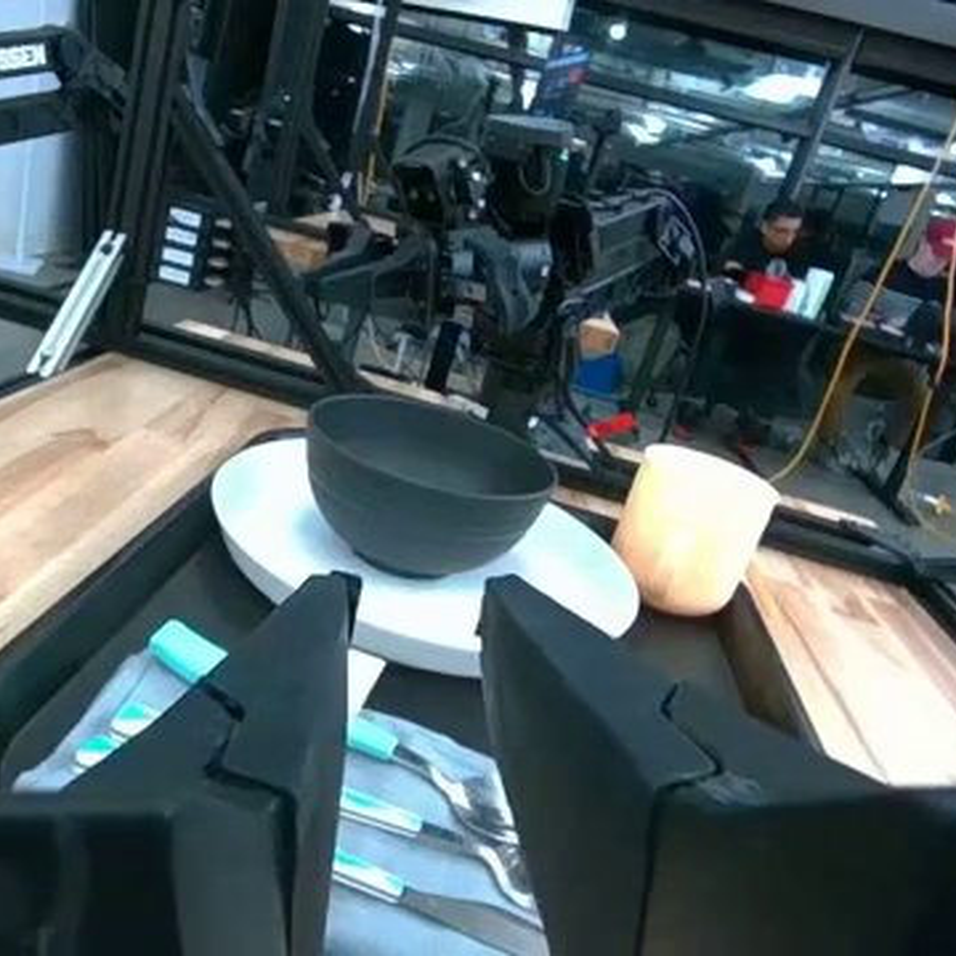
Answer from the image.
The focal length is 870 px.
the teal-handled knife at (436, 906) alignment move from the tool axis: right: 0.7 inches, then down: 7.2 inches
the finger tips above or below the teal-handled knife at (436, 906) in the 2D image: above
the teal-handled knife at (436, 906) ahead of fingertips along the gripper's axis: 5.0 inches
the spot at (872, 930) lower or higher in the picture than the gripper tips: lower
